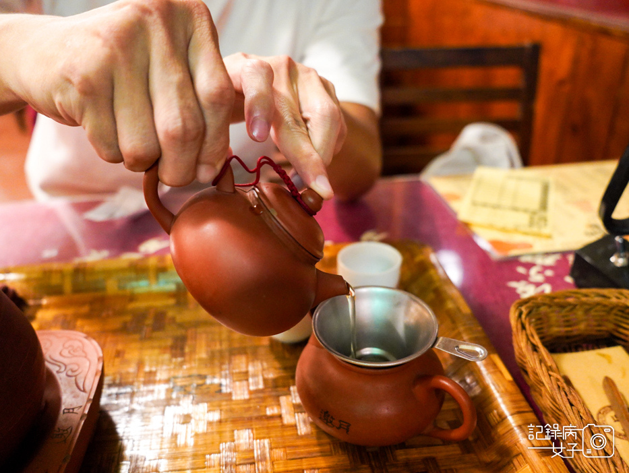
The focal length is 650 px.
From one end to the other, the teapot lid near (x=294, y=215) is roughly 55 mm.
The estimate for the length of the white ceramic cup near (x=369, y=264) is 58 mm.
In camera coordinates, the white ceramic cup near (x=369, y=264) has a depth of 596 mm.
In camera coordinates, the teapot lid near (x=294, y=215) has a depth of 378 mm.
